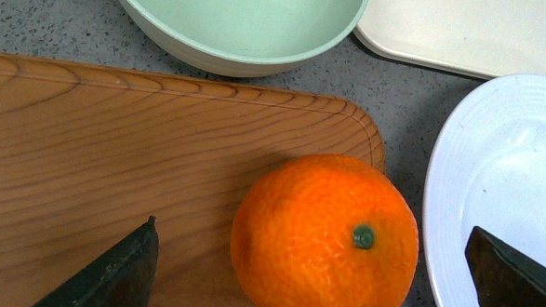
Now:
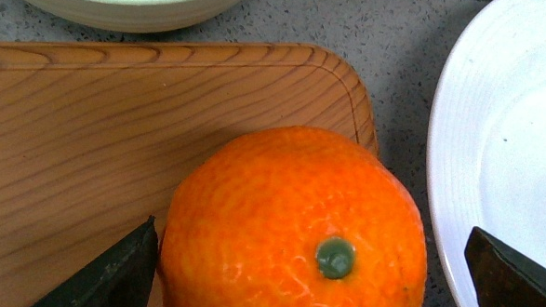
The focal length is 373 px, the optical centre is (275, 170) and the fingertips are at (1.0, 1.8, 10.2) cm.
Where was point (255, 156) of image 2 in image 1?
[320, 167]
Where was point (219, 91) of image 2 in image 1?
[276, 124]
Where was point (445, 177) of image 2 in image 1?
[436, 212]
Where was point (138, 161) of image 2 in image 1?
[214, 168]
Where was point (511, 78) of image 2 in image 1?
[491, 143]
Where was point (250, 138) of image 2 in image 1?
[313, 157]
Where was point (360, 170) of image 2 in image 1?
[384, 186]
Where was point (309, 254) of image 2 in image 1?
[349, 230]
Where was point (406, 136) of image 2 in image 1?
[407, 177]
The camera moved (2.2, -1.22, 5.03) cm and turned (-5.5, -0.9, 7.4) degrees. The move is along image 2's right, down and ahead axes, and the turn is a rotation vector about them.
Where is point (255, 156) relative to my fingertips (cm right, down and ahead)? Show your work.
In image 1: (320, 167)
Lens distortion: small
Without the rotation = (320, 167) rotated by (5.5, 0.9, -7.4) degrees = (323, 125)
Disparity in x = 323 - 255 = 68 px
Pixels from centre = 323 - 275 = 48 px
Depth = (focal length × move right - pixels from centre × move ahead) / disparity = (373 × 2.2 - 48 × 5.03) / 68 = (820.6 - 241.44) / 68 = 579.16 / 68 = 8.5 cm
Right of the camera = (x - centre x) × depth / focal length = (255 - 275) × 8.5 / 373 = -0.5 cm
Down from the camera = (y - centre y) × depth / focal length = (156 - 170) × 8.5 / 373 = -0.3 cm
From the fingertips = (right, down, depth) - fingertips = (-0.5, -0.3, 8.5) - (1.0, 1.8, 10.2) = (-1.5, -2.1, -1.7) cm
Is that point where the fingertips would close? no
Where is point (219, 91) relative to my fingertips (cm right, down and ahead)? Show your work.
In image 1: (276, 124)
Lens distortion: small
Without the rotation = (276, 124) rotated by (5.5, 0.9, -7.4) degrees = (274, 87)
Disparity in x = 274 - 219 = 55 px
Pixels from centre = 274 - 275 = -1 px
Depth = (focal length × move right - pixels from centre × move ahead) / disparity = (373 × 2.2 - (-1) × 5.03) / 55 = (820.6 - (-5.03)) / 55 = 825.63 / 55 = 15.0 cm
Right of the camera = (x - centre x) × depth / focal length = (219 - 275) × 15.0 / 373 = -2.3 cm
Down from the camera = (y - centre y) × depth / focal length = (91 - 170) × 15.0 / 373 = -3.2 cm
From the fingertips = (right, down, depth) - fingertips = (-2.3, -3.2, 15.0) - (1.0, 1.8, 10.2) = (-3.3, -5.0, 4.8) cm
Is that point where the fingertips would close? no
